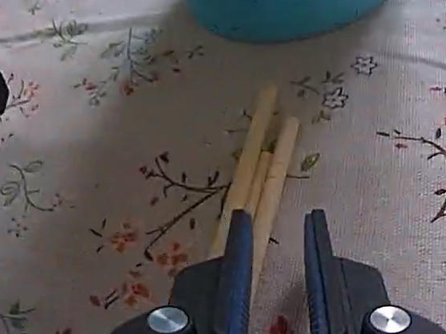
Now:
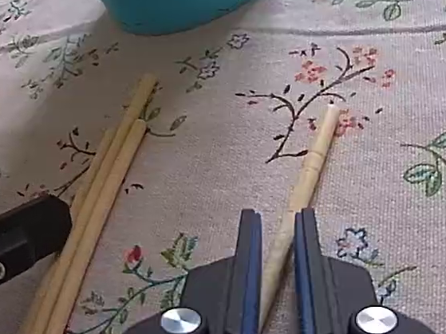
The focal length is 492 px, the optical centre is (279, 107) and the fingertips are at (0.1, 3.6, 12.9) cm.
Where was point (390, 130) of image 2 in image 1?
out of view
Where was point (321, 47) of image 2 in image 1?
out of view
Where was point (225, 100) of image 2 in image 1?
[365, 139]
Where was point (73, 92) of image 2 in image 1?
[150, 102]
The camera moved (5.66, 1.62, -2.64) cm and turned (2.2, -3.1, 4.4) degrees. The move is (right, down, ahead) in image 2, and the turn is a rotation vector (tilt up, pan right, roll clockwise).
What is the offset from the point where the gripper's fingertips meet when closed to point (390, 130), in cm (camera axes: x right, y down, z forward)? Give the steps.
In image 1: out of view, so can't triangulate
Depth ~ 14.7 cm
Right of the camera = (x - centre x) * depth / focal length = (390 - 279) * 14.7 / 492 = 3.3 cm
Down from the camera = (y - centre y) * depth / focal length = (130 - 107) * 14.7 / 492 = 0.7 cm
Offset = (right, down, depth) - fingertips = (3.3, 0.7, 14.7) - (0.1, 3.6, 12.9) = (3.2, -2.9, 1.8) cm
Between the fingers? no
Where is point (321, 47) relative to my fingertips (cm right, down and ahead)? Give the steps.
In image 1: out of view, so can't triangulate
Depth ~ 18.4 cm
Right of the camera = (x - centre x) * depth / focal length = (321 - 279) * 18.4 / 492 = 1.6 cm
Down from the camera = (y - centre y) * depth / focal length = (47 - 107) * 18.4 / 492 = -2.2 cm
Offset = (right, down, depth) - fingertips = (1.6, -2.2, 18.4) - (0.1, 3.6, 12.9) = (1.5, -5.8, 5.5) cm
Between the fingers? no
